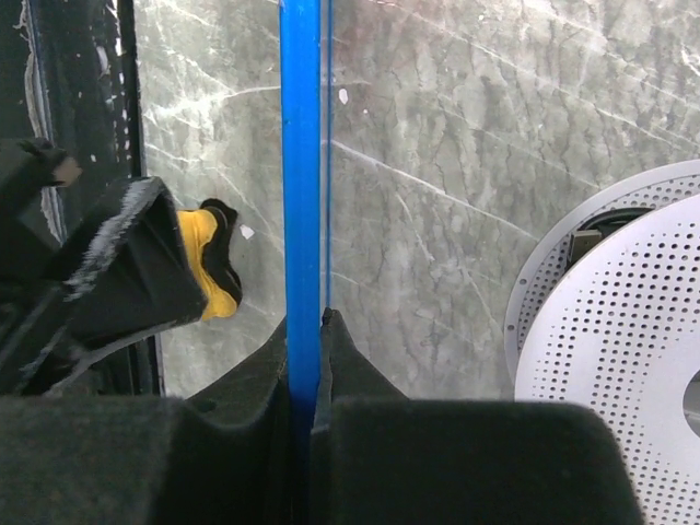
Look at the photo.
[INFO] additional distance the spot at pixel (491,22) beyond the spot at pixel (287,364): 6 inches
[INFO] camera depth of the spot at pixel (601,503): 1 inch
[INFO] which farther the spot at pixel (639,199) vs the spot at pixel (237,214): the spot at pixel (237,214)
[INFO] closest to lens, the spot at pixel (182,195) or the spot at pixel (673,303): the spot at pixel (673,303)
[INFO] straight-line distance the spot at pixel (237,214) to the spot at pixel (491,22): 7 inches
